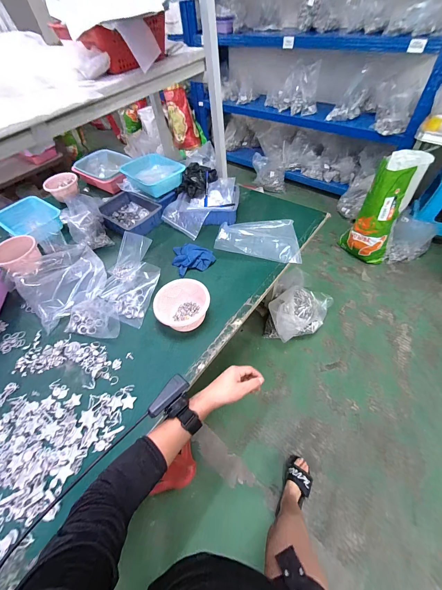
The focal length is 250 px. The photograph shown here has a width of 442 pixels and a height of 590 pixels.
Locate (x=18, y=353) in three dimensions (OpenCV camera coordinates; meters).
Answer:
(-0.559, 0.162, 0.687)

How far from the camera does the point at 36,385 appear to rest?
0.633 meters

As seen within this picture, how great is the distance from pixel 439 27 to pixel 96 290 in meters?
1.955

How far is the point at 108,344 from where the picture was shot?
0.687 meters

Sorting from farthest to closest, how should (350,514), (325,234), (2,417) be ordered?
(325,234), (350,514), (2,417)

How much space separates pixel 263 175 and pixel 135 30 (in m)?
1.676

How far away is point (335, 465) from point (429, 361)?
0.704 metres

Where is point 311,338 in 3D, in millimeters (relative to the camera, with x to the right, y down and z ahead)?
(486, 233, 1334)

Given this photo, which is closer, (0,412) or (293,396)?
(0,412)

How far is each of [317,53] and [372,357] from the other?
192.4cm

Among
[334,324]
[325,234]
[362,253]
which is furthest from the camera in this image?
[325,234]

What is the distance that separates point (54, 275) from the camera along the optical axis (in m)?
0.828

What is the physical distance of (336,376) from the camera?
1.236m

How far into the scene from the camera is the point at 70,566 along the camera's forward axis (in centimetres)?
22.9

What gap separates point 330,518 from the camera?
94.1 cm

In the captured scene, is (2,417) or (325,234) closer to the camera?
(2,417)

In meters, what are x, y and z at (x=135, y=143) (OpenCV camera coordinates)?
(-0.394, -0.703, 1.153)

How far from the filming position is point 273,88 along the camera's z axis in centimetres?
188.5

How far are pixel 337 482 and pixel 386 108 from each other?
2.093 metres

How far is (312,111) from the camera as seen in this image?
5.898 ft

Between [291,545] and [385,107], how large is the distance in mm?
2194

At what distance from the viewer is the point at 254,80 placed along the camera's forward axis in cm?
195.6
